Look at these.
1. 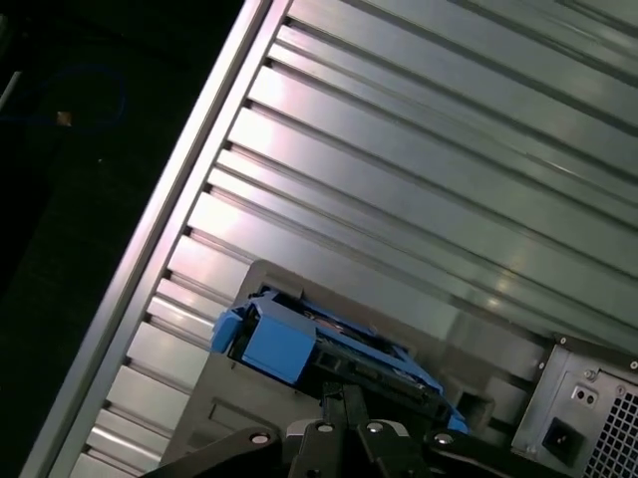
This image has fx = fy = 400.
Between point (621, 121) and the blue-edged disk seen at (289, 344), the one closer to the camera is the blue-edged disk seen at (289, 344).
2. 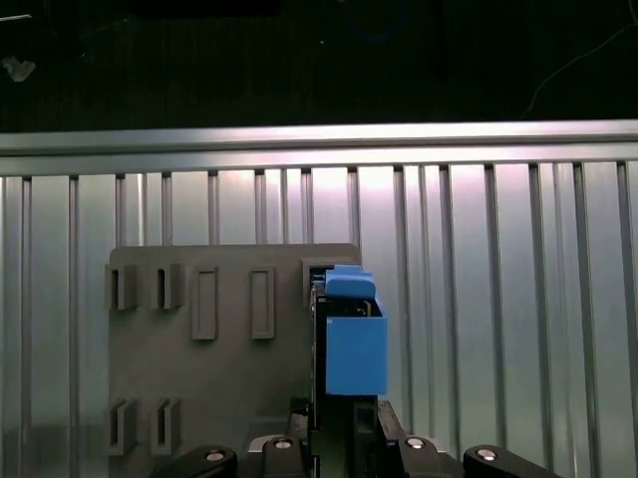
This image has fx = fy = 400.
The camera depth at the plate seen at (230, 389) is 0.321 meters.
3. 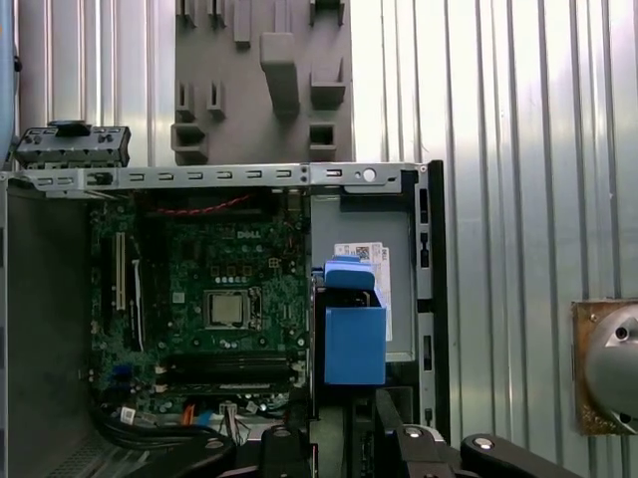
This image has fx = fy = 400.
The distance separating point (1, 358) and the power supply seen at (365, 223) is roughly 0.292 meters.
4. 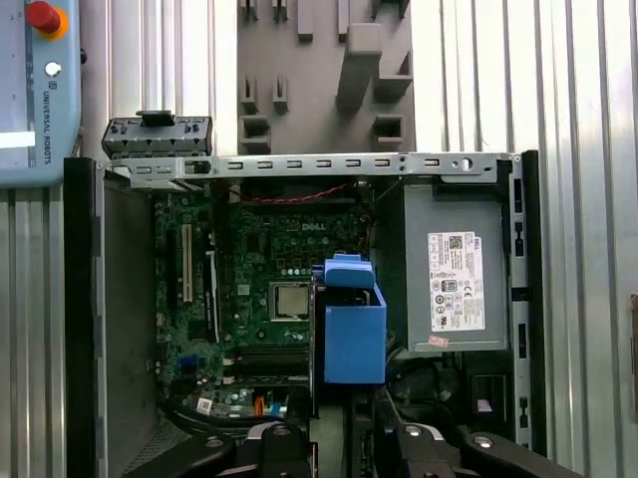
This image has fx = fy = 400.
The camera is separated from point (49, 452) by 0.457 meters.
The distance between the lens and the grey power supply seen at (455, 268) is 0.310 meters.
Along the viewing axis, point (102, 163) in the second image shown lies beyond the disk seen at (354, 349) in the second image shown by 0.214 meters.
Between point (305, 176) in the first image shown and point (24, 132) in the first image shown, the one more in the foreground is point (305, 176) in the first image shown.
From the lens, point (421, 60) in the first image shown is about 0.338 meters away.
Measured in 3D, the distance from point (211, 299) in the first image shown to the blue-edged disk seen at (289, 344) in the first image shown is 0.177 meters.
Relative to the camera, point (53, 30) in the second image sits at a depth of 1.118 meters.
